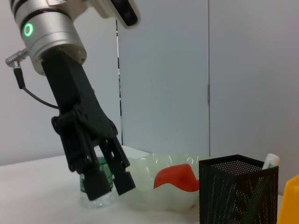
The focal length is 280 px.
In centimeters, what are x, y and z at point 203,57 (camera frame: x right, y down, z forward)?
(12.0, -13.1, 67.0)

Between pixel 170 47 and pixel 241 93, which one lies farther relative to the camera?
pixel 170 47

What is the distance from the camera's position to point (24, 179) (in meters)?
0.671

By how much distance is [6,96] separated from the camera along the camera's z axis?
806 mm

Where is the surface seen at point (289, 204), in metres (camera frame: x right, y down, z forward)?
(0.130, 0.088, 0.273)

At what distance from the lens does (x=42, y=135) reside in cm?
86.9

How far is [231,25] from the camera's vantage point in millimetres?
600

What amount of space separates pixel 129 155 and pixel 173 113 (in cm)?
19.7

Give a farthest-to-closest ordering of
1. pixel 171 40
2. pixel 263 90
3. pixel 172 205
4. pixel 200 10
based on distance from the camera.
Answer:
1. pixel 171 40
2. pixel 200 10
3. pixel 263 90
4. pixel 172 205

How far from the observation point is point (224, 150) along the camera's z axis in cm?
65.0

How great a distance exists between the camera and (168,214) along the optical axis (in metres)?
0.475

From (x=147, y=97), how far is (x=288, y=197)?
0.623 m

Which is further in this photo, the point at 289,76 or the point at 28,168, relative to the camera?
the point at 28,168

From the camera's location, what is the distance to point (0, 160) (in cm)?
81.5

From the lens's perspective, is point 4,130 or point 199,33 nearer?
point 199,33

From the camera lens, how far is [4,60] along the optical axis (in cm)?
79.0

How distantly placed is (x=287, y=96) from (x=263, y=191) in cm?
24.1

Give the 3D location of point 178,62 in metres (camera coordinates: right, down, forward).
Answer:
(0.067, -0.132, 0.741)

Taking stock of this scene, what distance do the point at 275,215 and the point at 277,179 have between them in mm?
49

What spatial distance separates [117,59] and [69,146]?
718mm

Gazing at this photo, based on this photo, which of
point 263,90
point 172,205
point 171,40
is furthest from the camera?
point 171,40

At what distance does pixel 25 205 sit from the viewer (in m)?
0.525

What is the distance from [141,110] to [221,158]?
0.521 metres
